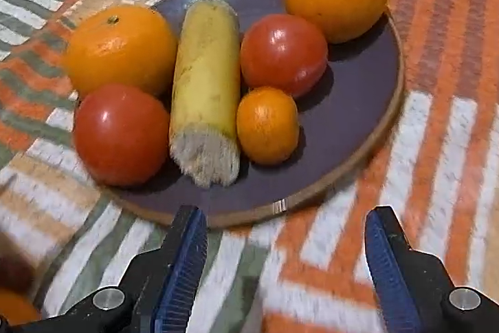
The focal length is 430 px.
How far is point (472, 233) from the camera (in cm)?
17.6
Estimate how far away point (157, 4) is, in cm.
29.3
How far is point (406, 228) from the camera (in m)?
0.181
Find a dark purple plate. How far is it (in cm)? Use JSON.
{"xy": [364, 87], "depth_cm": 21.7}
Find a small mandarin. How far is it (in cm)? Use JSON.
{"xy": [267, 122], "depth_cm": 18.9}
